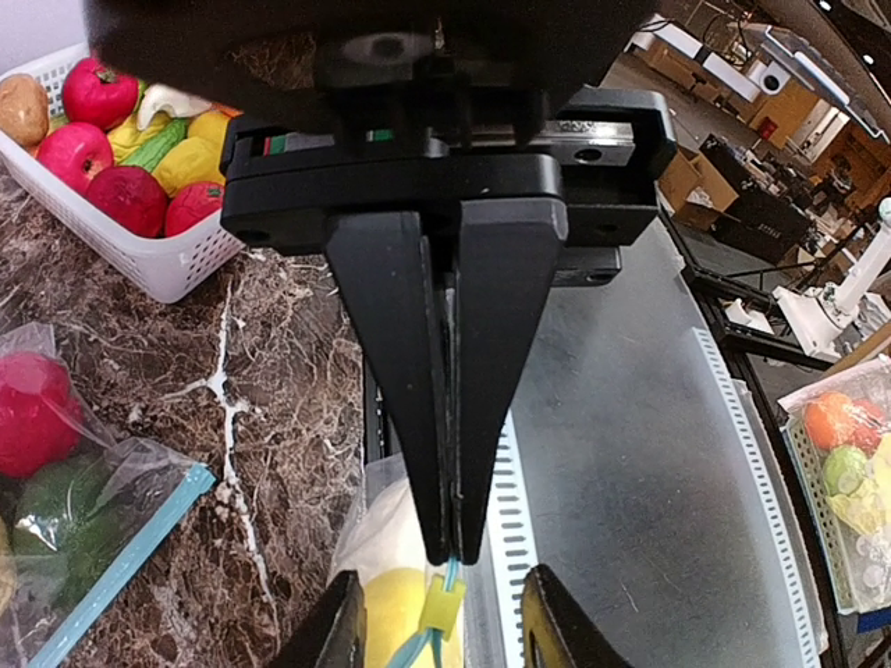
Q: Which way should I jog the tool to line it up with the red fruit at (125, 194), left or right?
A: left
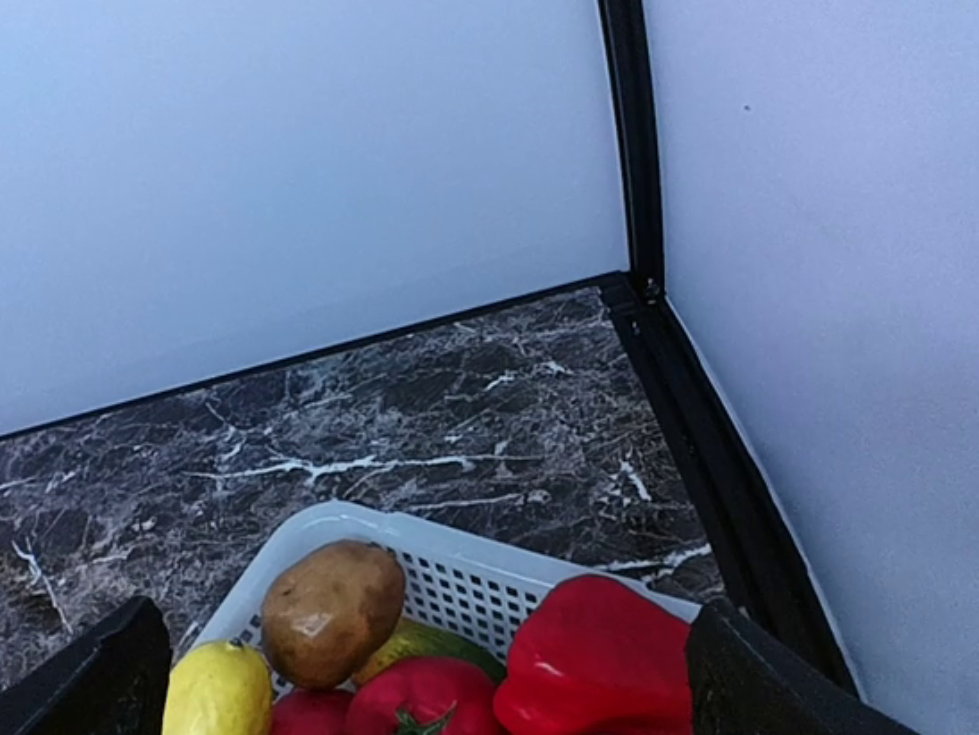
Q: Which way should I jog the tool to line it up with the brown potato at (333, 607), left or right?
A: left
